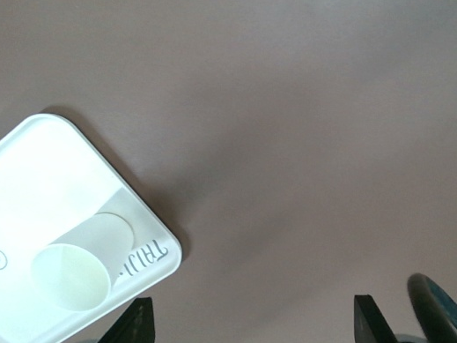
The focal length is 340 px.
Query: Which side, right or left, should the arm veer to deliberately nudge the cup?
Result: left
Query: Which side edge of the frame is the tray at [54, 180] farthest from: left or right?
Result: right
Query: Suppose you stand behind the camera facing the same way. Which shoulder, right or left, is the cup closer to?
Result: left
